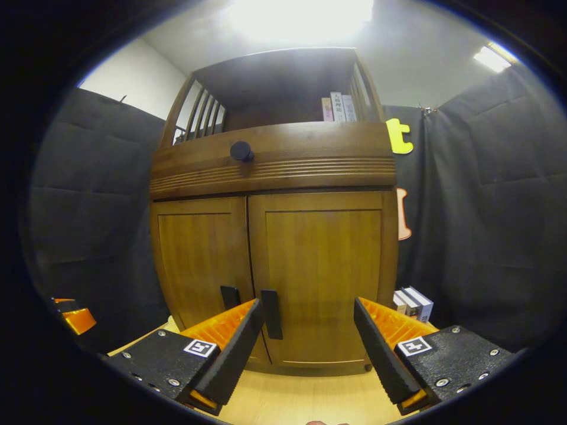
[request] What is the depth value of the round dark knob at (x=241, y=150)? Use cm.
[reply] 32.0cm
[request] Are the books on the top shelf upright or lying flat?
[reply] Upright
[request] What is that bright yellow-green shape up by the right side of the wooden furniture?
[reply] It looks like a lowercase letter t.
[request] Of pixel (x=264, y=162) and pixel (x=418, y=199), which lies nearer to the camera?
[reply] pixel (x=264, y=162)
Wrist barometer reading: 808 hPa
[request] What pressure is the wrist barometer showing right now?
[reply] The wrist barometer is showing 808 hPa.
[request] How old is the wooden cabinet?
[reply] I can't tell the cabinet's age from a photo.
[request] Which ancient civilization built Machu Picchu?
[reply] Machu Picchu was built by the Inca.
